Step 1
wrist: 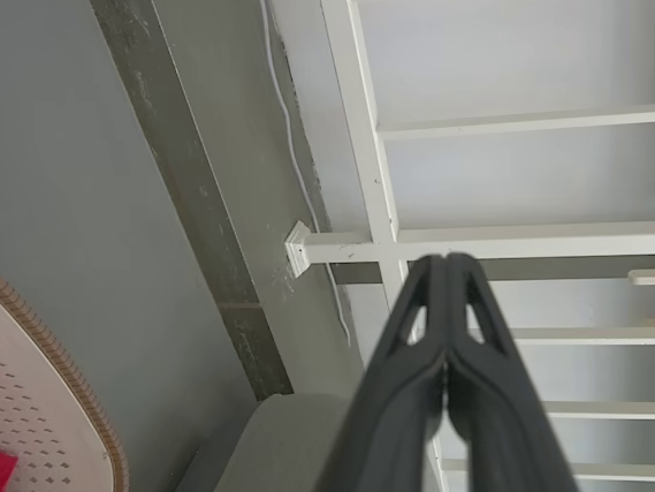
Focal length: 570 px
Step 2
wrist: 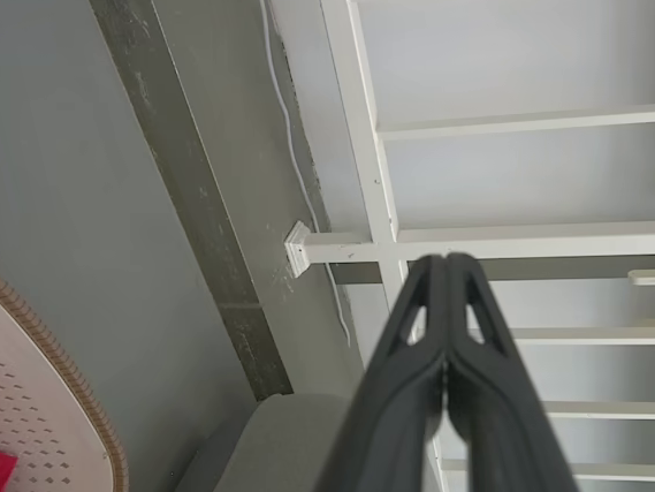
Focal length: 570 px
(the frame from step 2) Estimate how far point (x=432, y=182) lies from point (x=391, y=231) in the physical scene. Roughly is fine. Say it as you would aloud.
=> two hundred forty-three millimetres
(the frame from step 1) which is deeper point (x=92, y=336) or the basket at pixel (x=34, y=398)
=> point (x=92, y=336)
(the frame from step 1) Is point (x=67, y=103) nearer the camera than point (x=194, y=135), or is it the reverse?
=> point (x=67, y=103)
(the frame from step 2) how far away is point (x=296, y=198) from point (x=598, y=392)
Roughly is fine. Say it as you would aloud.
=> seven hundred forty-one millimetres
